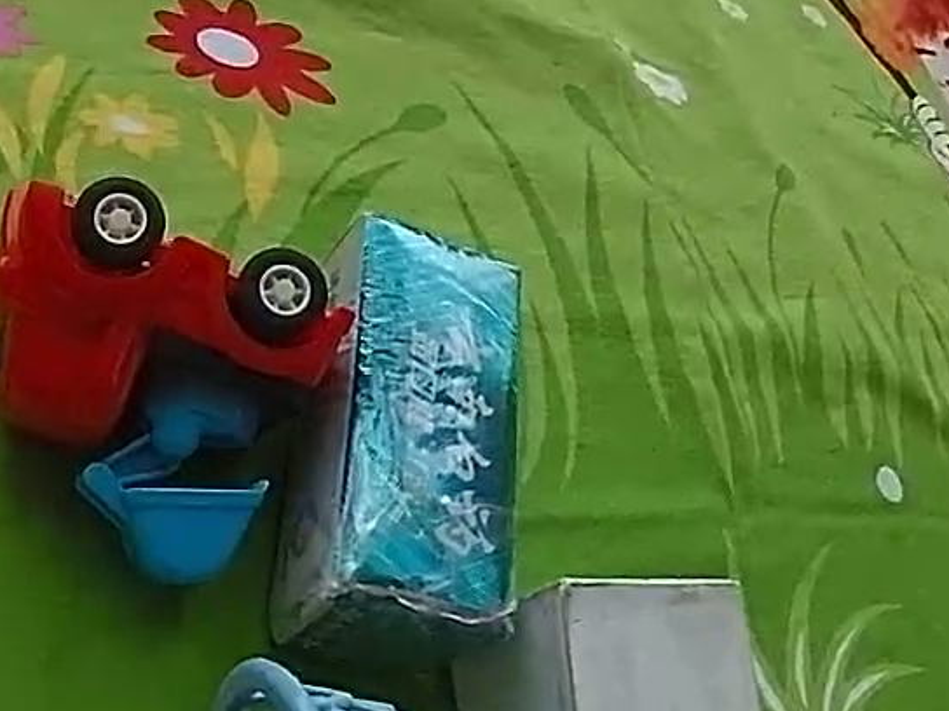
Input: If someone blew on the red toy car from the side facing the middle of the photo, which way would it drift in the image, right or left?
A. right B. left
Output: B
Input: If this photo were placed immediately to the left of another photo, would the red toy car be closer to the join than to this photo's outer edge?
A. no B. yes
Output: A
